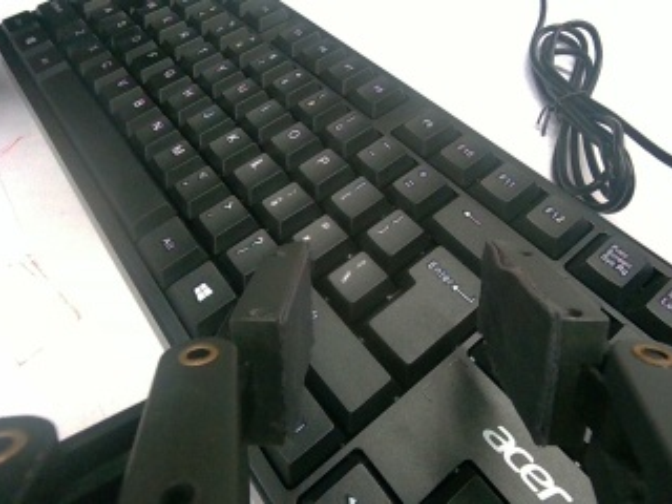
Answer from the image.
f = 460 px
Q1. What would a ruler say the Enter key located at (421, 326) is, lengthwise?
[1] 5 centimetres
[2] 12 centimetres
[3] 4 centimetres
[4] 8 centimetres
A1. 3

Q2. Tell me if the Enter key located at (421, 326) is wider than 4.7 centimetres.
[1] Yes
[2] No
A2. 2

